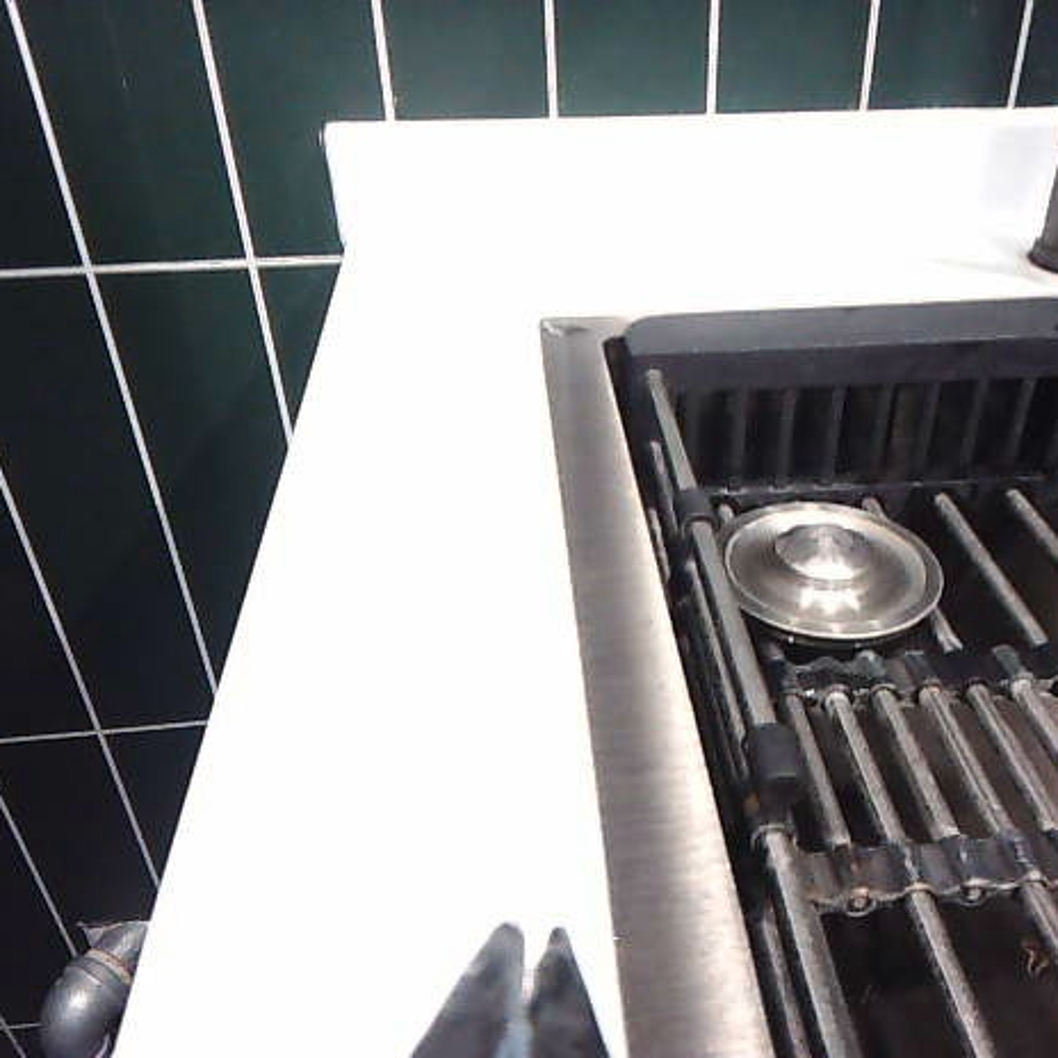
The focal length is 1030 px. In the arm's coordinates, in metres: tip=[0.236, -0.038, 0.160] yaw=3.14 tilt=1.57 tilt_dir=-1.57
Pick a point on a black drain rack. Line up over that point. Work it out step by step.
Black drain rack: at (924, 776)
Where the gripper would land: below the picture
Error right in the picture ≈ 0.093 m
Error up in the picture ≈ 0.176 m
Picture right, in the arm's axes = (cos(yaw), sin(yaw)) = (cos(3.14), sin(3.14)) = (-1.000, 0.002)
Picture up, in the arm's axes = (-sin(yaw), cos(yaw)) = (-0.002, -1.000)
Move = error right × picture right + error up × picture up = 0.093 × (-1.000, 0.002) + 0.176 × (-0.002, -1.000) = (-0.093, -0.176) m
Goal = tip + move = (0.236, -0.038) + (-0.093, -0.176) = (0.143, -0.214) m
Length of the move = √((-0.093)² + (-0.176)²) = 0.199 m
Lined up before moving (within 0.02 m)? 0.199 ≥ 0.02, so no
